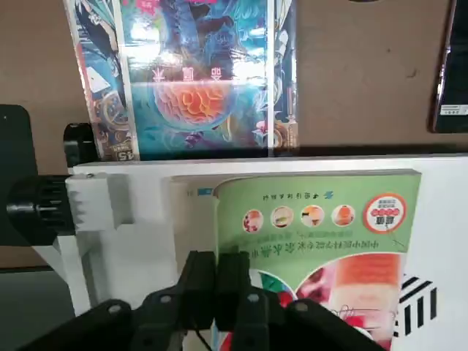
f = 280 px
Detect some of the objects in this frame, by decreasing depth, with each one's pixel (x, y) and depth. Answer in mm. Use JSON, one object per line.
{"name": "black smartphone", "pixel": [17, 161], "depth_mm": 305}
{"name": "colorful comic magazine", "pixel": [92, 23], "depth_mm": 265}
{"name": "colorful comic magazine", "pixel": [199, 75], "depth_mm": 264}
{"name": "black plastic knob", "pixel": [38, 208], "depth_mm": 178}

